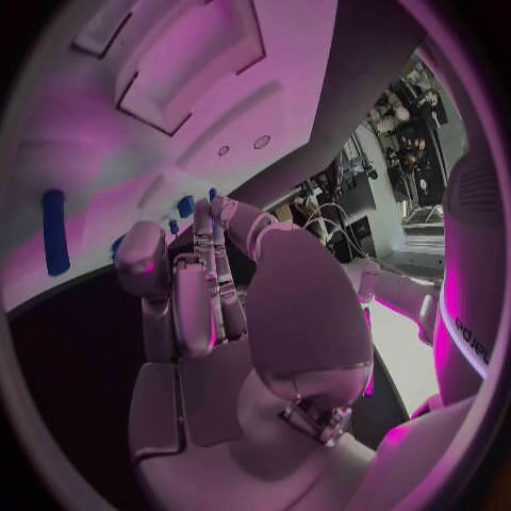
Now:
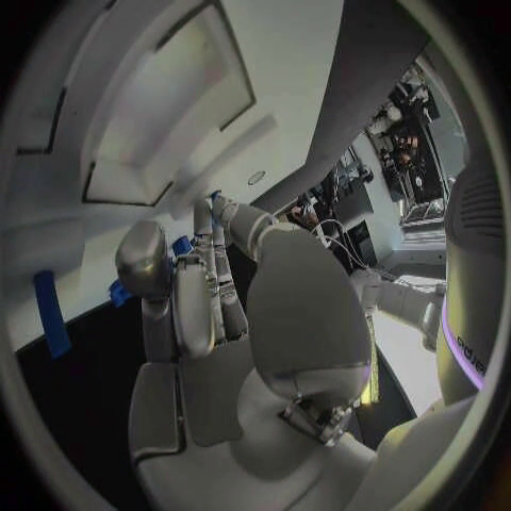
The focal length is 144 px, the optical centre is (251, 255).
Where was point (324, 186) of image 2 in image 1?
[328, 176]
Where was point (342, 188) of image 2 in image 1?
[346, 182]
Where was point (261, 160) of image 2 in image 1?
[267, 124]
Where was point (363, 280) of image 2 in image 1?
[362, 267]
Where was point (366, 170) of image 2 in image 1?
[371, 166]
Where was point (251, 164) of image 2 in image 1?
[258, 126]
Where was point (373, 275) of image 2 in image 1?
[372, 263]
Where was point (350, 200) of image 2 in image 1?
[354, 194]
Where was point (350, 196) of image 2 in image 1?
[354, 190]
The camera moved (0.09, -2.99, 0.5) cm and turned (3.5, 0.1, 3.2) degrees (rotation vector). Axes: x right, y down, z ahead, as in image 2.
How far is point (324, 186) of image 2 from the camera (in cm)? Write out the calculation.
Same point in image 1: (328, 176)
Lens distortion: too large to triangulate
Depth ≈ 66.9 cm
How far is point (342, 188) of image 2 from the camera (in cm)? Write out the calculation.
Same point in image 1: (346, 182)
Lens distortion: too large to triangulate
Depth ≈ 136.2 cm
